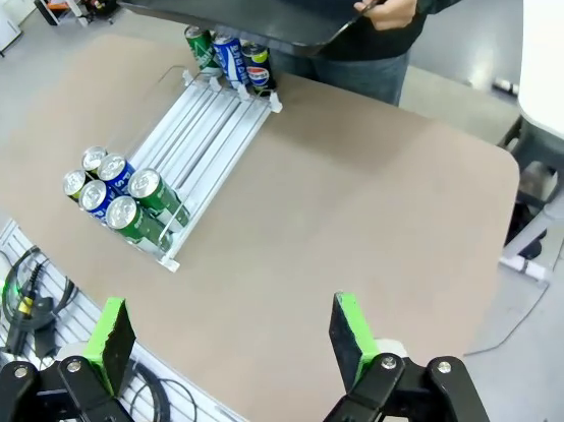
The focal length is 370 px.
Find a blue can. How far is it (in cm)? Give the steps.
Pixel: (114, 170)
Endpoints: (110, 184), (126, 162)
Size in the image = sqrt((126 - 110)^2 + (184 - 162)^2) = 27 px
Actual size ≈ 4.3 cm
Distance from the camera = focal length * actual size / size in the image = 370 * 4.3 / 27 = 58.9 cm
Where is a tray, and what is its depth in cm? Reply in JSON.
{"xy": [284, 2], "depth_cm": 48.7}
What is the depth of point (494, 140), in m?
1.486
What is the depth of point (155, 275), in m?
0.611
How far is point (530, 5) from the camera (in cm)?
71.4
